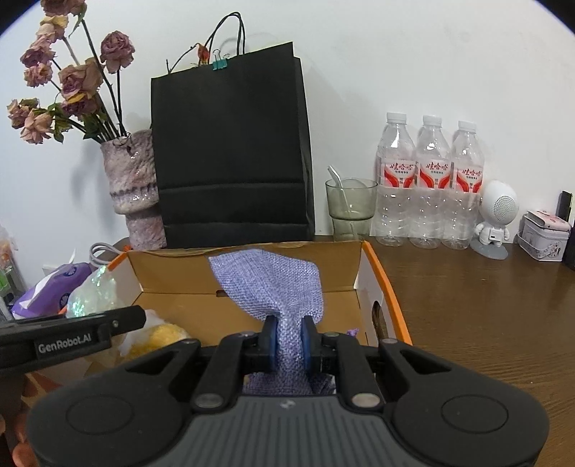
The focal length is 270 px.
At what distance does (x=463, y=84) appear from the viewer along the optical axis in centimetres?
31.5

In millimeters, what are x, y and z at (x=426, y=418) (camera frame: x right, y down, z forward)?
(30, 35, 45)

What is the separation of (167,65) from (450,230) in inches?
24.70

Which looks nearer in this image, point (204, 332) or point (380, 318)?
point (380, 318)

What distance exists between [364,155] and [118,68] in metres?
0.44

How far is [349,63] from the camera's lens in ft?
1.15

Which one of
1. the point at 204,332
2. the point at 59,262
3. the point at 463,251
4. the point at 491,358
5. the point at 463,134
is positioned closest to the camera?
the point at 491,358

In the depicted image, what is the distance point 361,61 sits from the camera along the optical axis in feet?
1.13

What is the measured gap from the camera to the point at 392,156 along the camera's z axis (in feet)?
1.21

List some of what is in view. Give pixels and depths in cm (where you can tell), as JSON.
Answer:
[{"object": "yellow plush", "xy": [162, 334], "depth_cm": 20.0}, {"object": "lilac woven pouch", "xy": [273, 284]}]

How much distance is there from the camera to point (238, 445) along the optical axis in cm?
4.1

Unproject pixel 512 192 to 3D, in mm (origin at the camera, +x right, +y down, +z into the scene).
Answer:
(382, -114, 329)

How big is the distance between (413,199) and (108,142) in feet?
1.76

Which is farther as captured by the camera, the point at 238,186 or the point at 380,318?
the point at 238,186

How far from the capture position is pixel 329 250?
0.31 metres

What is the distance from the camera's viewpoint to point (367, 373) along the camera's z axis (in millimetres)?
68

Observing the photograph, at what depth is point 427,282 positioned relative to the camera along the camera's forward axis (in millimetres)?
339

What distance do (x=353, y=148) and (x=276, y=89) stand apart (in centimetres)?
18.1
